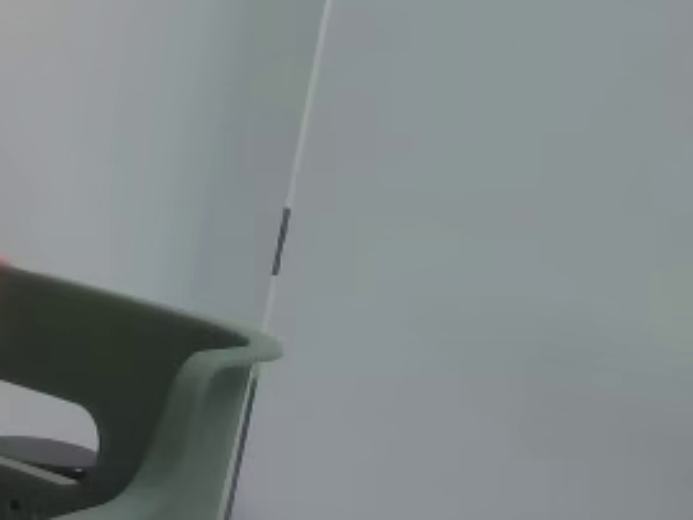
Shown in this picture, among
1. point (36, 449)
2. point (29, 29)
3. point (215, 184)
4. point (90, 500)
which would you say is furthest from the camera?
point (215, 184)

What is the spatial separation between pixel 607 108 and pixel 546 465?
8.55 inches

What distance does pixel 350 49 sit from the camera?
0.971m

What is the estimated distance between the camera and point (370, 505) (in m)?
0.968

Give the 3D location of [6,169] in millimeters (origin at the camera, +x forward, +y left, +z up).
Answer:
(718, 157, 42)

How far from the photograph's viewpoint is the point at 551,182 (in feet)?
3.056

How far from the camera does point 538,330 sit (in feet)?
3.064

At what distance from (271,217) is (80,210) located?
0.206m

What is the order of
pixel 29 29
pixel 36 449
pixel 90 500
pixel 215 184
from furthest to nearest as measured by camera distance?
pixel 215 184, pixel 29 29, pixel 36 449, pixel 90 500

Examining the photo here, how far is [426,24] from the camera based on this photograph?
3.135ft

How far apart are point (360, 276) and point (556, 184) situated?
0.136 m

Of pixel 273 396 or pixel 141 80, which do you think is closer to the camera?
pixel 141 80

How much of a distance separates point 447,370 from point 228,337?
50.1cm

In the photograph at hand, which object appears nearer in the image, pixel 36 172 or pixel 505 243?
pixel 36 172

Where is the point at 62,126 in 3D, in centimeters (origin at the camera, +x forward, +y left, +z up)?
(75.0, 13.7, 6.5)

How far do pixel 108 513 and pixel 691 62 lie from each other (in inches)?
24.58

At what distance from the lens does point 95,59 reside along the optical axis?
763 millimetres

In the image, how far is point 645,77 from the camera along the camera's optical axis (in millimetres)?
914

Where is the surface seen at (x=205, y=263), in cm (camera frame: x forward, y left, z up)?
(90.2, 8.2, -0.2)

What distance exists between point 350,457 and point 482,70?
25.5 cm

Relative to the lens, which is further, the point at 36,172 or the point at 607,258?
the point at 607,258

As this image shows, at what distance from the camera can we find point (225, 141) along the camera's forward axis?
89.4 centimetres

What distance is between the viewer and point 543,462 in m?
0.933
